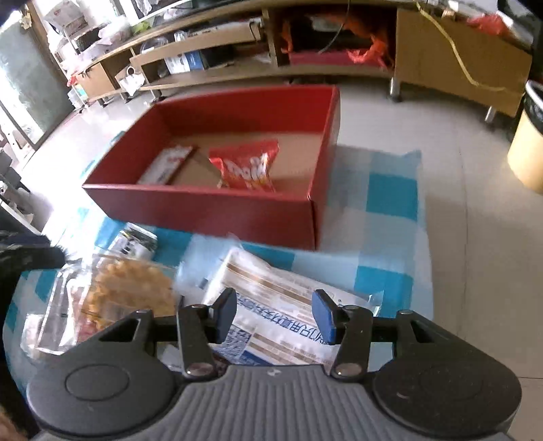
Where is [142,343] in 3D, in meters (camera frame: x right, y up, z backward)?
(-0.039, -0.032, -0.063)

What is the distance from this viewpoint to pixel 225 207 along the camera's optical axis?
0.656 ft

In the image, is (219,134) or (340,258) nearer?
(340,258)

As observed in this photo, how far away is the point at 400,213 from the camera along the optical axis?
0.225 metres

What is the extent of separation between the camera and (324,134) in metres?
0.199

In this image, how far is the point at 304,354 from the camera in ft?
0.547

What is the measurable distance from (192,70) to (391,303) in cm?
116.2

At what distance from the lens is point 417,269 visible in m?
0.201

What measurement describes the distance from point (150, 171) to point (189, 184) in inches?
3.16

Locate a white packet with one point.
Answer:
[165, 164]

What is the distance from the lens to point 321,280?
0.683 feet

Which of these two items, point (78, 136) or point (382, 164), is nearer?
point (382, 164)

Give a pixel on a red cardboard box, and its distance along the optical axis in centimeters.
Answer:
(203, 210), 21.2 centimeters

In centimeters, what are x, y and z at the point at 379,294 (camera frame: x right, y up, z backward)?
(8.7, -4.8, -19.1)

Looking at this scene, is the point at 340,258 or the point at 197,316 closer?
the point at 197,316

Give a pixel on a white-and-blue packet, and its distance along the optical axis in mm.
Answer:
[278,305], 183 mm

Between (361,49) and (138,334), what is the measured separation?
34.43 inches

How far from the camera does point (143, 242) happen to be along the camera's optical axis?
0.810ft

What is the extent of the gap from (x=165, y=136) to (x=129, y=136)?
2.92 inches

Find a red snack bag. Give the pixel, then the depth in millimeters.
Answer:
[246,165], 256 millimeters

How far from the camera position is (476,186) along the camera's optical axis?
0.511 m
